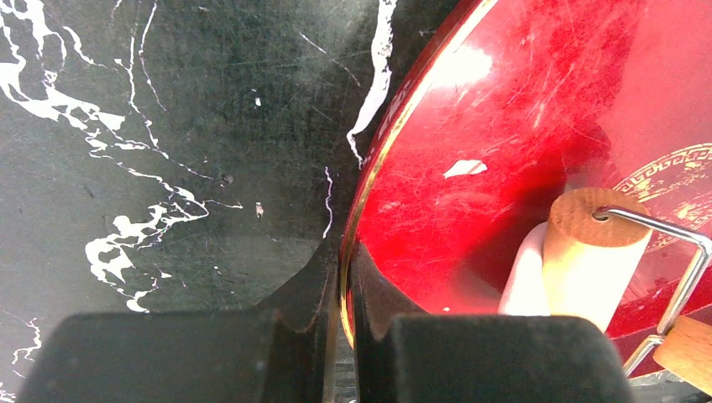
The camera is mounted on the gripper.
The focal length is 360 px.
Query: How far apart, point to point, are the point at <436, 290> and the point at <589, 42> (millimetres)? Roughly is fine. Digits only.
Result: 117
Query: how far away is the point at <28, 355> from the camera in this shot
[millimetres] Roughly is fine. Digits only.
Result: 185
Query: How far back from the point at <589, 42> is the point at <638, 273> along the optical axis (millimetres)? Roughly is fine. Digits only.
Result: 86
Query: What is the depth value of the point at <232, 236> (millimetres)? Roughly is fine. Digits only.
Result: 147
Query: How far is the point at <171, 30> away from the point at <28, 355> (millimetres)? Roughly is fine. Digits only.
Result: 194
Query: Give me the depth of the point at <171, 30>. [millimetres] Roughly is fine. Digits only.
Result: 94
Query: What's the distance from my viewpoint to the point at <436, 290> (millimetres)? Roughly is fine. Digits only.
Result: 176
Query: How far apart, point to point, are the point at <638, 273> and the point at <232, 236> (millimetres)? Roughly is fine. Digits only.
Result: 211
